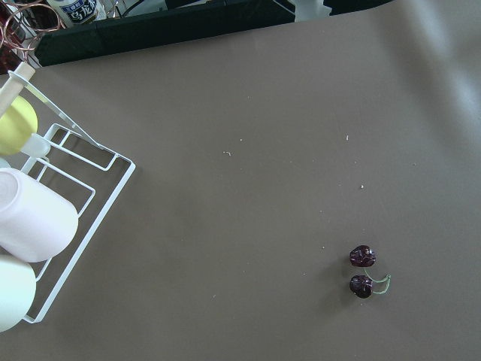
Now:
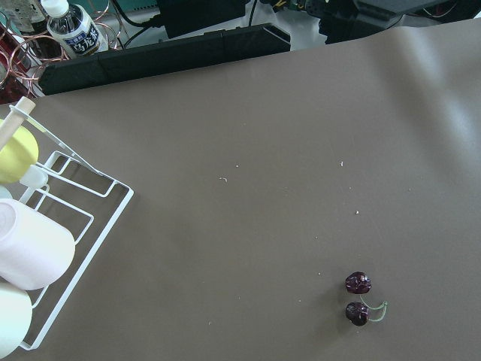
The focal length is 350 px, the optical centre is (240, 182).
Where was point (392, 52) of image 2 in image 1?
[399, 24]
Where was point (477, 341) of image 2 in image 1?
[479, 313]
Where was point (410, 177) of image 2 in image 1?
[416, 152]
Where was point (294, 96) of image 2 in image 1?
[299, 69]
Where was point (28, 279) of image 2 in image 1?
[30, 251]
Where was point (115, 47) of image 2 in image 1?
[113, 17]
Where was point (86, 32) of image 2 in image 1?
[83, 0]
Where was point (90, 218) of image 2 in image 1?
[92, 192]
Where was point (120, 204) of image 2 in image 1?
[122, 178]
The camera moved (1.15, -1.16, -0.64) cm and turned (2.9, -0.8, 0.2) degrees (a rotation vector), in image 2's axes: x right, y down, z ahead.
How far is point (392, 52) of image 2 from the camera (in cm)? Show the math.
Match in image 1: (399, 24)
Lens distortion: small
Without the rotation = (399, 24) rotated by (-2.9, 0.8, -0.2) degrees = (401, 43)
Parallax in x = 401 - 392 = 9 px, too small to triangulate
Depth ≈ 54.8 cm
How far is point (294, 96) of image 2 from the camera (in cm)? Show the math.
Match in image 1: (299, 69)
Lens distortion: small
Without the rotation = (299, 69) rotated by (-2.9, 0.8, -0.2) degrees = (303, 88)
Parallax in x = 303 - 294 = 9 px, too small to triangulate
Depth ≈ 52.8 cm
